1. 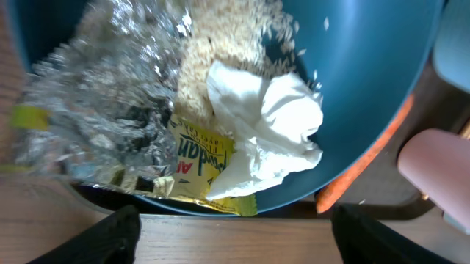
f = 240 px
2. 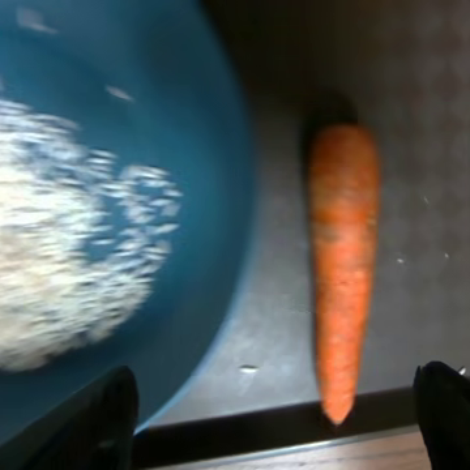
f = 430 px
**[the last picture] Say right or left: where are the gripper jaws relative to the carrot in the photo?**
left

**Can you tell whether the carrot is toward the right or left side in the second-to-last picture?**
right

